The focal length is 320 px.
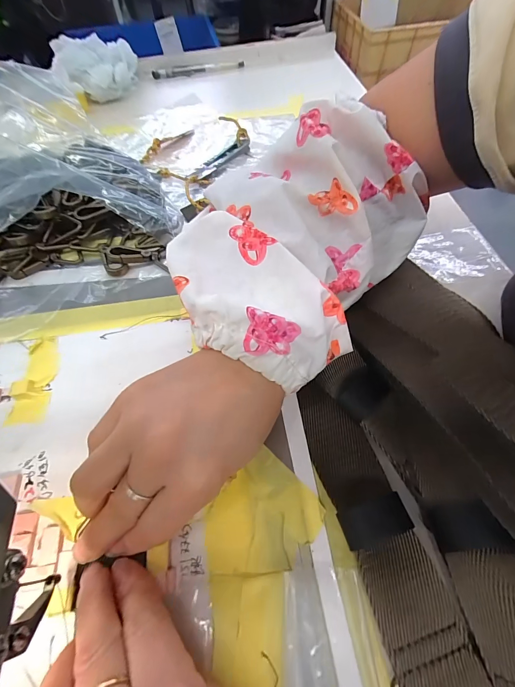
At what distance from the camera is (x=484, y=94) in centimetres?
15.8

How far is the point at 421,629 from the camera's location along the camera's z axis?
14.0cm

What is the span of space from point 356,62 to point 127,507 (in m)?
2.448

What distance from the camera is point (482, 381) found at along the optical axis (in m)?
0.155

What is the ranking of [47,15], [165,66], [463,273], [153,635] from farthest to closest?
1. [47,15]
2. [165,66]
3. [463,273]
4. [153,635]

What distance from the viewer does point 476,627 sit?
0.138 metres

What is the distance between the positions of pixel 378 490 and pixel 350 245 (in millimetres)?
138

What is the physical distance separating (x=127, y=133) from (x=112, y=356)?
14.14 inches

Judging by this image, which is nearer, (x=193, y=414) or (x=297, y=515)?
(x=193, y=414)

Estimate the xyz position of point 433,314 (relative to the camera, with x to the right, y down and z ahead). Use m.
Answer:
(0.112, -0.018, 0.201)

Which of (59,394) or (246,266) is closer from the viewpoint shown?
(246,266)

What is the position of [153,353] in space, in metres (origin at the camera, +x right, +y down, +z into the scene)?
(-0.077, 0.008, 0.235)

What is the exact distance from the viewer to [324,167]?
190mm

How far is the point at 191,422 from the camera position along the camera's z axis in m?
0.137

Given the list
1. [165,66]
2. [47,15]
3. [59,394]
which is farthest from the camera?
[47,15]

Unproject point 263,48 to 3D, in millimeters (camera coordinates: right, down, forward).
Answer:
(10, -477, 514)

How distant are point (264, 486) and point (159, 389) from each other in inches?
3.32

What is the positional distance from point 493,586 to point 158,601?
0.141 meters

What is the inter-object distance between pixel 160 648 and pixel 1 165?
38.0 centimetres

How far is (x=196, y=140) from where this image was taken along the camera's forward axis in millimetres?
410

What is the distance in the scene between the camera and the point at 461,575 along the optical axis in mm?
146

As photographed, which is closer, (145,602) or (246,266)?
(145,602)

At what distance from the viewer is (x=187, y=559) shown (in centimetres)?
16.7
